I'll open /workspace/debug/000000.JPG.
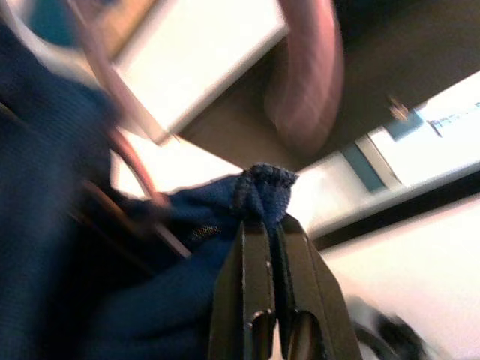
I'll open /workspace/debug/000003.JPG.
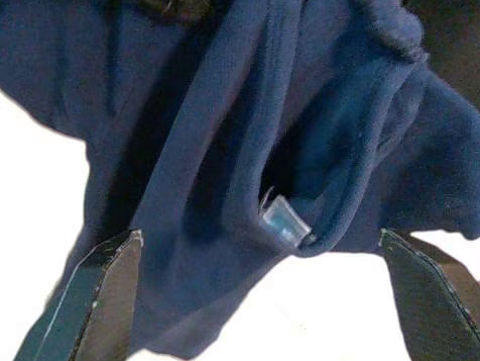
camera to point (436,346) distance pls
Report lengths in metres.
0.086
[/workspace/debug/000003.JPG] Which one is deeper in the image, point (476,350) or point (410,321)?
point (410,321)
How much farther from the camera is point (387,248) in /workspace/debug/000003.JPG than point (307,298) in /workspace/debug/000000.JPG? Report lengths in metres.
0.036
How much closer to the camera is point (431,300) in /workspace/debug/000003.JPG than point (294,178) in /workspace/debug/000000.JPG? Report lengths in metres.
0.028
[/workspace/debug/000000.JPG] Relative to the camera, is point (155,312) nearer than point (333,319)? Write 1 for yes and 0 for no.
0
